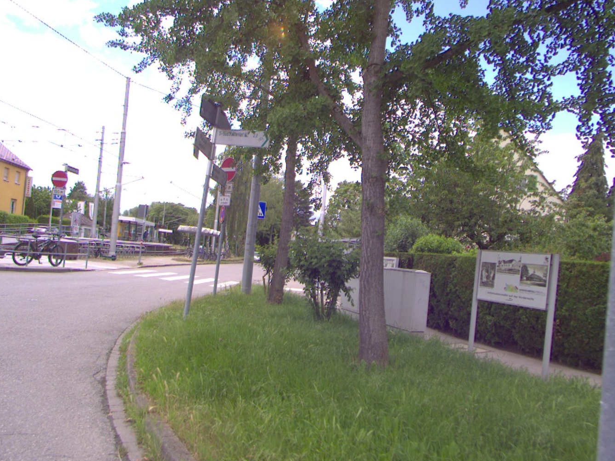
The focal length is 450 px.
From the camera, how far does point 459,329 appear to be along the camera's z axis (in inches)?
423

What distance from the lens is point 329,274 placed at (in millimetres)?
8129

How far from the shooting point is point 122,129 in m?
25.0

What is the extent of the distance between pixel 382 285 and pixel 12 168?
61.1m

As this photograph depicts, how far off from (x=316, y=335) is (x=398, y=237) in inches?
376

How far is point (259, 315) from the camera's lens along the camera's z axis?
8098 millimetres

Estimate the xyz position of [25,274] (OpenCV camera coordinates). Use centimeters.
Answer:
(-856, 130, 1387)

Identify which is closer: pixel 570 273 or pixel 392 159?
pixel 392 159

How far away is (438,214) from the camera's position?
2149cm

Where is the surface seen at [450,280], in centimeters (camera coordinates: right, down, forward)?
(355, 120, 1112)

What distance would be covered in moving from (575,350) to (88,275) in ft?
48.7

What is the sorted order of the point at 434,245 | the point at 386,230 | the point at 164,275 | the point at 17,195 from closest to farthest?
1. the point at 386,230
2. the point at 434,245
3. the point at 164,275
4. the point at 17,195

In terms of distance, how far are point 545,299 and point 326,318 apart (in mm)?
3651

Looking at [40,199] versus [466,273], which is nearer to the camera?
[466,273]

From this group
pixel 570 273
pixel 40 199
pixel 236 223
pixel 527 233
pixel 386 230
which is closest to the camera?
pixel 386 230

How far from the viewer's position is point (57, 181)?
16190mm

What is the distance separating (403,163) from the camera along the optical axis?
667 centimetres

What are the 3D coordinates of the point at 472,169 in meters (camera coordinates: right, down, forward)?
(2.72, -0.97, 7.44)

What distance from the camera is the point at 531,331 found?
912cm

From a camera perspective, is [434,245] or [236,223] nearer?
[434,245]

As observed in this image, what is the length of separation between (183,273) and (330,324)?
16.8 m

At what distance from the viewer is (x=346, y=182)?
68833mm

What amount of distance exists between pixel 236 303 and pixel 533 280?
5609 mm
